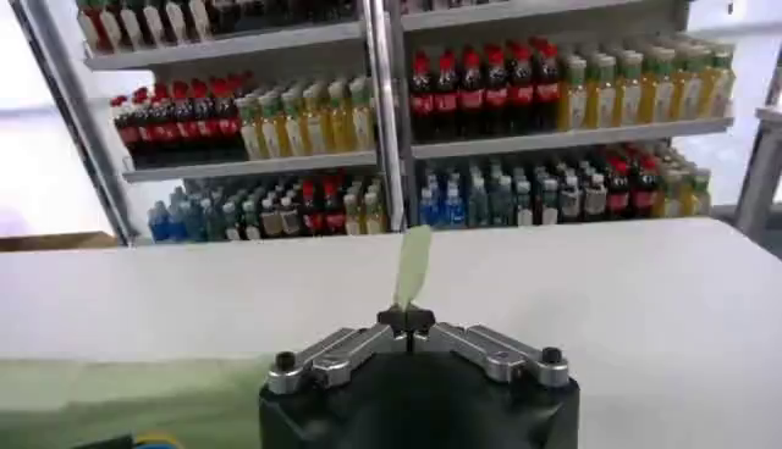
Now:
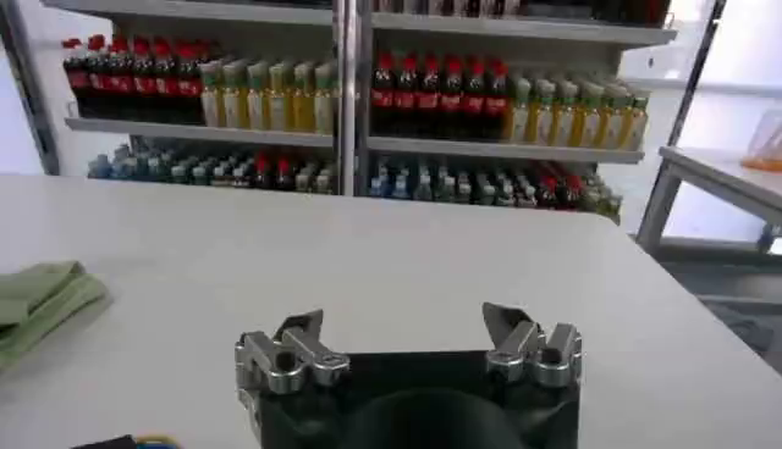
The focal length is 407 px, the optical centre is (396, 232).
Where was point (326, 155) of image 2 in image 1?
[372, 170]
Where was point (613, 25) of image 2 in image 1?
out of view
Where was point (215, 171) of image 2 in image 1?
[264, 203]
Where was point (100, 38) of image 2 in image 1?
[144, 90]
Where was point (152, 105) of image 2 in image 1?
[197, 147]
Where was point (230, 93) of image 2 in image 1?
[268, 123]
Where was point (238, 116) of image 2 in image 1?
[279, 145]
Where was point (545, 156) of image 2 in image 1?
[612, 139]
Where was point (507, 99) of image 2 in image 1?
[560, 82]
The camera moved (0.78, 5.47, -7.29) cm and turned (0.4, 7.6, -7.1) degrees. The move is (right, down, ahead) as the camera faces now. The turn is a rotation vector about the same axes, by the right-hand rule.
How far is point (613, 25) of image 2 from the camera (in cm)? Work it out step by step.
Same point in image 1: out of view, so can't triangulate
Depth ≈ 118.2 cm
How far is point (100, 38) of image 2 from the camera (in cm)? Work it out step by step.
Same point in image 1: (144, 90)
Lens distortion: small
With the camera's turn undone = (144, 90) rotated by (-0.4, -7.6, 7.1) degrees = (85, 43)
Shift in x = 85 - 100 = -15 px
Pixels from centre = 85 - 396 = -311 px
Depth = (focal length × move right - pixels from centre × move ahead) / shift = (407 × 0.78 - (-311) × (-7.29)) / (-15) = (317.46 - 2267.19) / (-15) = -1949.73 / (-15) = 130.0 cm
